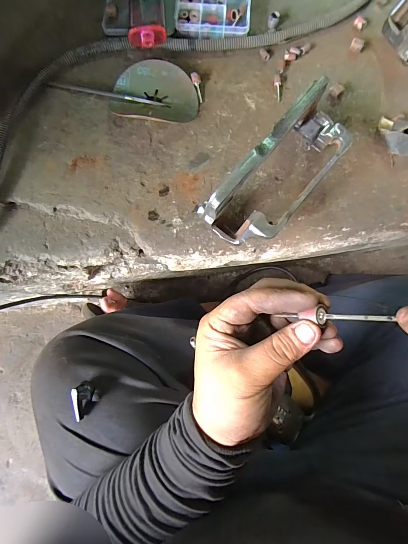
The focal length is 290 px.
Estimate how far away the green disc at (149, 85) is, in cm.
37.5
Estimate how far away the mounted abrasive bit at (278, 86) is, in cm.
37.9
